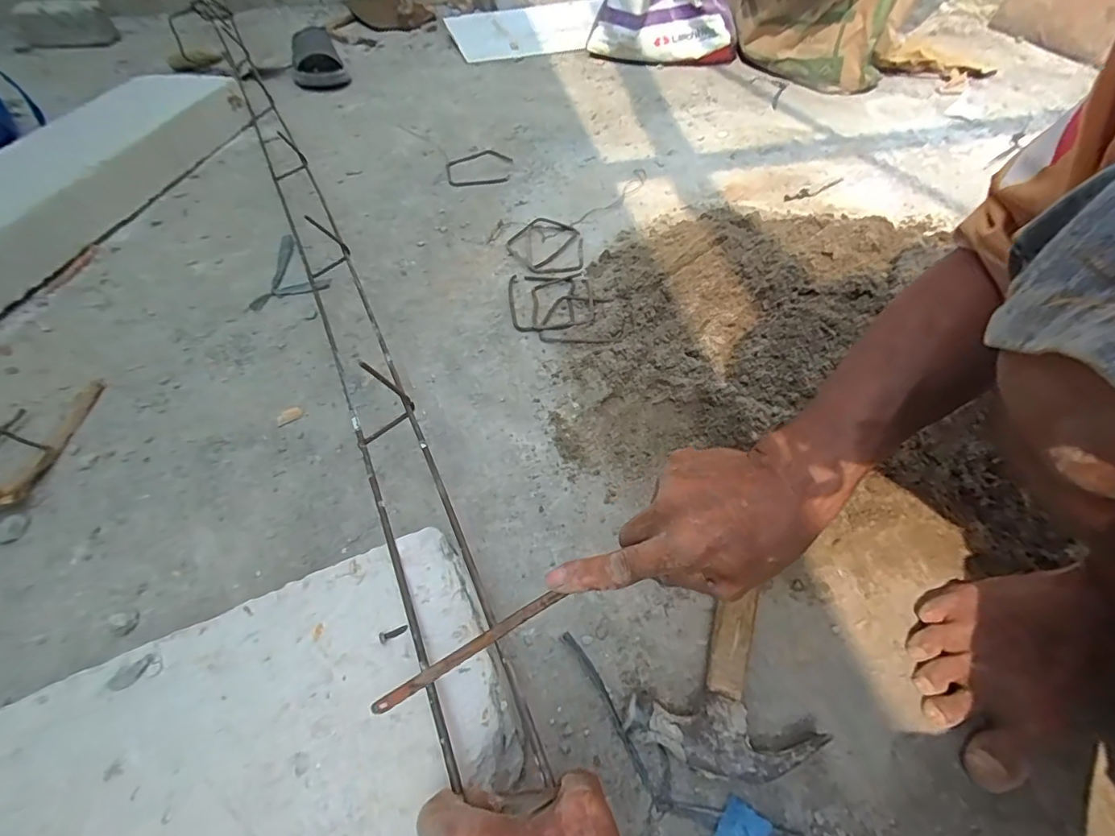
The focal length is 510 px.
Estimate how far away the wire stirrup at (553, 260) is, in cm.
70.3
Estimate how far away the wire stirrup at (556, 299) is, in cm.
63.1
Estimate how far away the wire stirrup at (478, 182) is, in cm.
84.5
